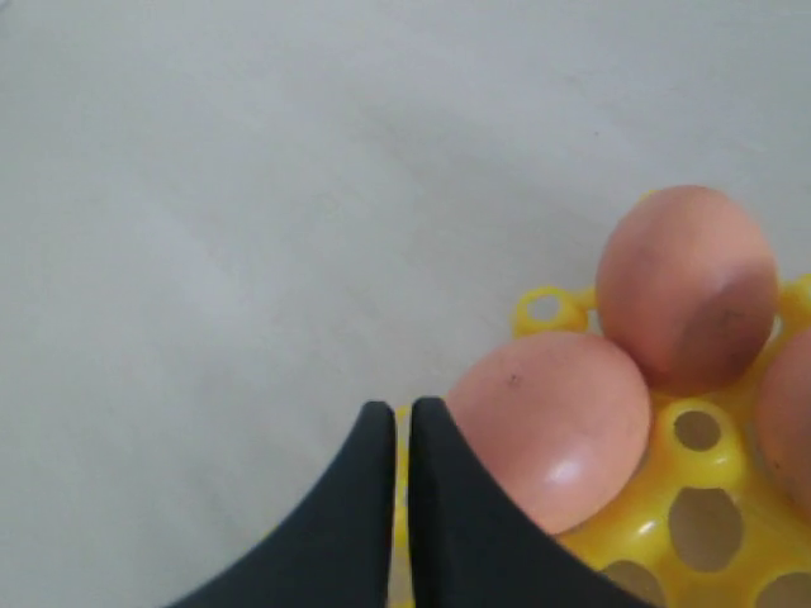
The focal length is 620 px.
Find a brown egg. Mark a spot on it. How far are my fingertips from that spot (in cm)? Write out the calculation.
Where the fingertips would meet: pixel (400, 442), depth ≈ 12.0 cm
Brown egg: pixel (551, 426), depth ≈ 12.3 cm
Ahead = object depth - fingertip depth = 12.3 - 12.0 = 0.3 cm
Right of the fingertips ≈ 3.0 cm
Down from the fingertips ≈ -0.2 cm
Straight-line distance = √(ahead² + right² + down²) = √(0.3² + 3.0² + (-0.2)²) = 3.0 cm
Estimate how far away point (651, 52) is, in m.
0.27
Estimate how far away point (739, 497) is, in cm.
12.9
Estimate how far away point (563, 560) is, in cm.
7.0
